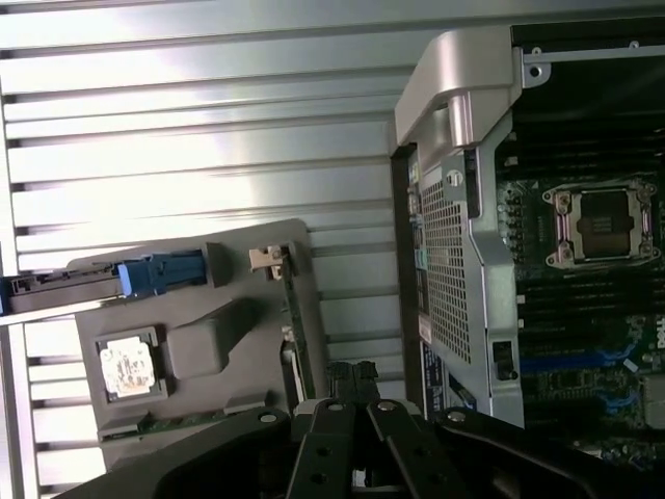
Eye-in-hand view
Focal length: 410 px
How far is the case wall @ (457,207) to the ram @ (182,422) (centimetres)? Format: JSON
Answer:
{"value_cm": 29.7}
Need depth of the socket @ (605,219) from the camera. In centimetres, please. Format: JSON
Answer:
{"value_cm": 35.2}
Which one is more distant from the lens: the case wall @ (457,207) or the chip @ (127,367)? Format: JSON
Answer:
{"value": "chip"}
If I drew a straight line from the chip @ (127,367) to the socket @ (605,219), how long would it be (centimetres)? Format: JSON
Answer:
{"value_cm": 43.4}
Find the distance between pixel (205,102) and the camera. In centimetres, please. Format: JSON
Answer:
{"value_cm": 36.9}
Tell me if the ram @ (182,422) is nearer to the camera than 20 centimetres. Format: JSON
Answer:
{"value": false}
